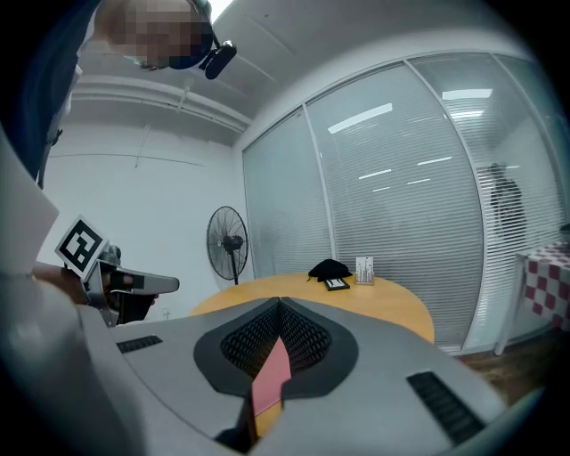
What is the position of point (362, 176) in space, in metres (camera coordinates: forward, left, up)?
(0.830, -0.569, 0.388)

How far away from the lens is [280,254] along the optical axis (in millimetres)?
1369

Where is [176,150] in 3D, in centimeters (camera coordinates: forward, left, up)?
(131.2, 134.7, 105.0)

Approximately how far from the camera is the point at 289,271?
1.302m

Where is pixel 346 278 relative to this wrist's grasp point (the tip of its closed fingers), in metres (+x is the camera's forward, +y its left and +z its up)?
(0.640, -0.392, -0.227)

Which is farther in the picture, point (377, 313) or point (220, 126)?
point (220, 126)

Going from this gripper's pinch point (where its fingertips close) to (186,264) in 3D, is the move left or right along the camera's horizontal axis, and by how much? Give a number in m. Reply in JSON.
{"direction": "left", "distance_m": 1.039}

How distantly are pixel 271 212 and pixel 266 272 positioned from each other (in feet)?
2.248

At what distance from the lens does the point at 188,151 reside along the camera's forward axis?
142.1 centimetres

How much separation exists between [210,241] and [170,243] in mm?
458

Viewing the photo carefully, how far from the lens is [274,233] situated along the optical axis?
4.641 feet

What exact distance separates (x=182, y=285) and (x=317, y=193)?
1641mm

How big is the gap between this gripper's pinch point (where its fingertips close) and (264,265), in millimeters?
1488

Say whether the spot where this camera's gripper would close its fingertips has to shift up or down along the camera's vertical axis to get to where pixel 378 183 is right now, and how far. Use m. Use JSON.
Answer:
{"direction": "up", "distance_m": 0.382}

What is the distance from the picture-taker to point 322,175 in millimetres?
1028

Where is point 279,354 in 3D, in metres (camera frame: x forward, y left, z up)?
(0.267, 0.007, -0.302)

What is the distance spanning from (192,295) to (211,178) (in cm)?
146.5

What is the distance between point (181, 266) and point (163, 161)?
4.145 ft

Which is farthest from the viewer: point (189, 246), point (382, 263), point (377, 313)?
point (189, 246)

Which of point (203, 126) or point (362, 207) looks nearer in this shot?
point (362, 207)

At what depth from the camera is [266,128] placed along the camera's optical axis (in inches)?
55.18

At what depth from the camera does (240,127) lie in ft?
5.354

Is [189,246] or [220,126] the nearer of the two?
[189,246]

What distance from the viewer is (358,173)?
0.848m

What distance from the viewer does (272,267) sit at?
1458mm

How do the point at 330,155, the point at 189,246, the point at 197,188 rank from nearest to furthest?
1. the point at 330,155
2. the point at 189,246
3. the point at 197,188

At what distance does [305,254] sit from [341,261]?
32.2cm
